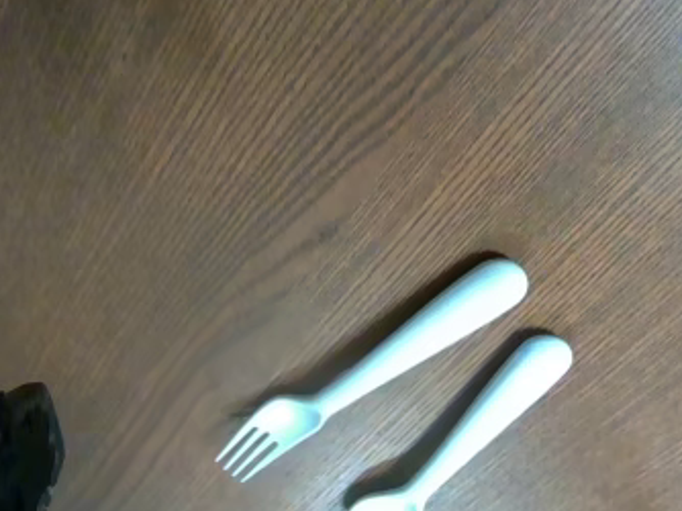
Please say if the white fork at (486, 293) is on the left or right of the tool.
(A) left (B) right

(B) right

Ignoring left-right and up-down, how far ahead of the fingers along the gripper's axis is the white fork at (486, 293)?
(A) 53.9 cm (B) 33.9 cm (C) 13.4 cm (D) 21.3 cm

(C) 13.4 cm

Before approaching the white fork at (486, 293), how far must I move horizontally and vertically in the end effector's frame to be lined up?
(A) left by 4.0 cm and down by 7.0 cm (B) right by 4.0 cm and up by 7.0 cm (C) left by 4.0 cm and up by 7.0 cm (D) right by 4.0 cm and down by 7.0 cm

(D) right by 4.0 cm and down by 7.0 cm

